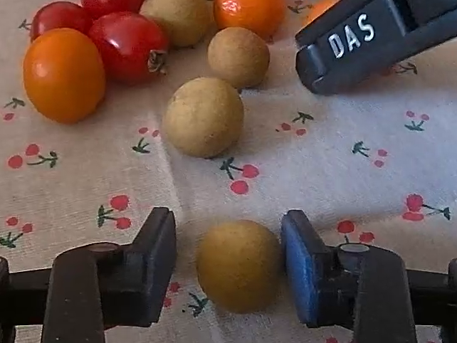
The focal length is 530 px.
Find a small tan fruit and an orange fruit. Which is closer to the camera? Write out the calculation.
Small tan fruit: at (239, 253), depth ~ 14.6 cm
Orange fruit: at (65, 77), depth ~ 19.2 cm
Comparison: 14.6 < 19.2
Closer to the camera: small tan fruit
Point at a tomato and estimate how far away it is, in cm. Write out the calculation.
Location: (132, 45)
Endpoints: (102, 59), (162, 30)
Size in the image = sqrt((162 - 102)**2 + (59 - 30)**2) = 67 px
Real size ~ 2.7 cm
Distance from the camera = focal length * real size / size in the image = 530 * 2.7 / 67 = 21.4 cm
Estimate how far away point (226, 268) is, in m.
0.14
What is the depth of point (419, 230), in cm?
17.3
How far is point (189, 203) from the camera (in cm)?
18.1
